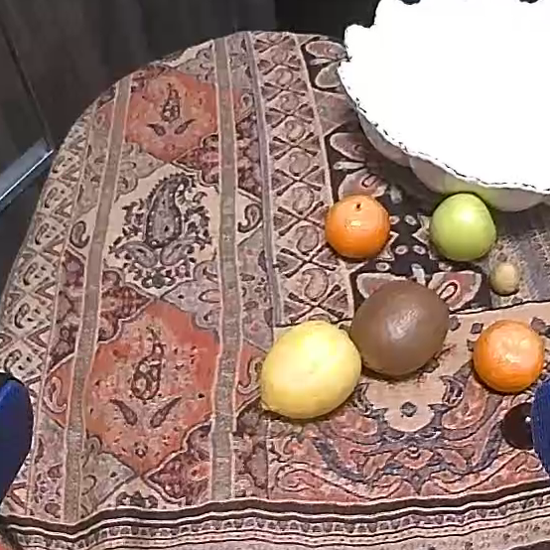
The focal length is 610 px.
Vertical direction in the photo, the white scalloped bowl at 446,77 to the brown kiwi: down.
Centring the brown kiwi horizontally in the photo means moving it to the left.
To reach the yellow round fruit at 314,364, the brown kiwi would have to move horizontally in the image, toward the left.
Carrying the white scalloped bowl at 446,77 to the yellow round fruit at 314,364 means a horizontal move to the left in the frame.
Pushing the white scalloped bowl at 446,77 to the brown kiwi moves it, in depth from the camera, closer
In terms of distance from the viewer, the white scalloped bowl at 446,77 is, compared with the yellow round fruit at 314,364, farther.
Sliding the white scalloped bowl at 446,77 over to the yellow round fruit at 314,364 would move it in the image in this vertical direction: down.
